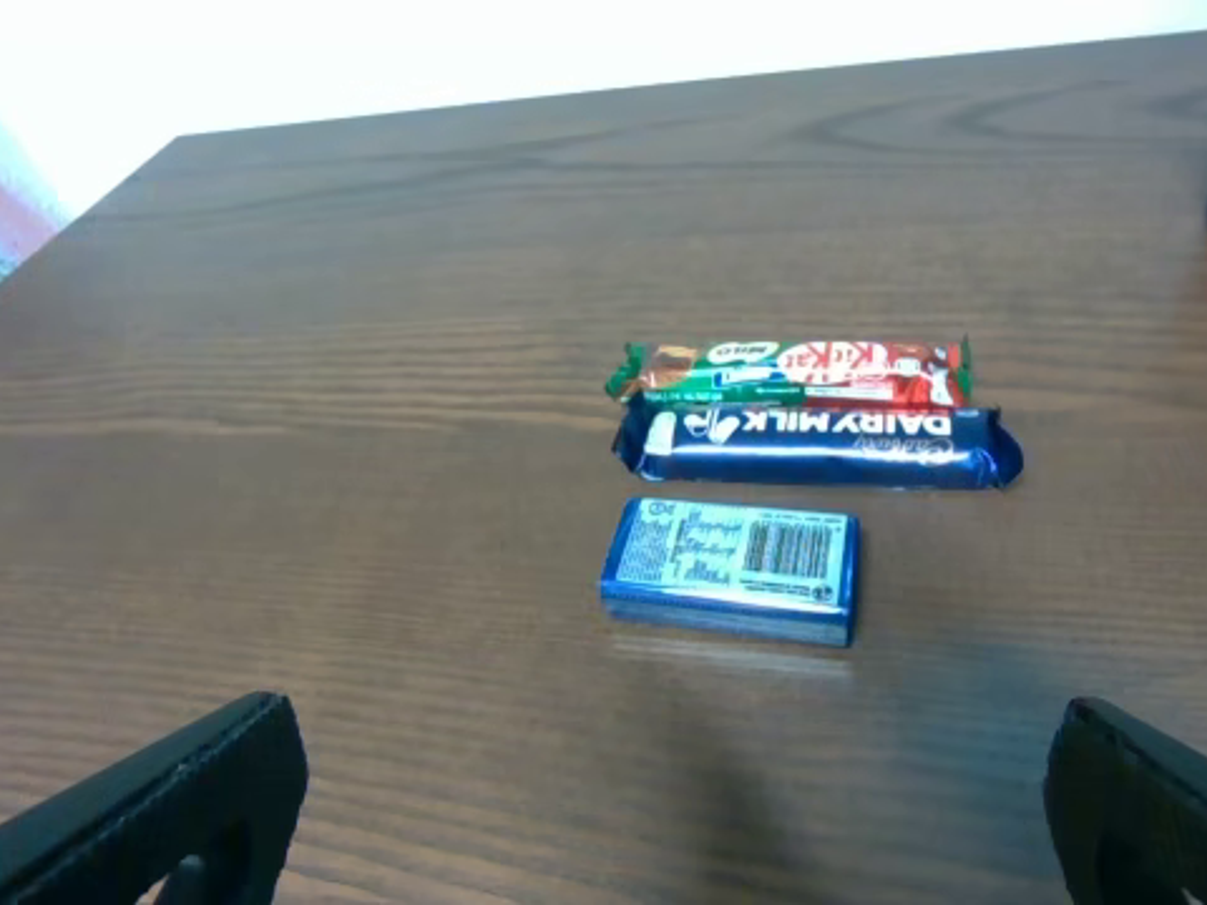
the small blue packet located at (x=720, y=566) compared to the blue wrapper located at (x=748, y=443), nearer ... small blue packet
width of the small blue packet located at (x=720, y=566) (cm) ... 3.9
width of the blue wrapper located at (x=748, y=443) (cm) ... 2.7
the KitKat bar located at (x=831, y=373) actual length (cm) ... 13.8
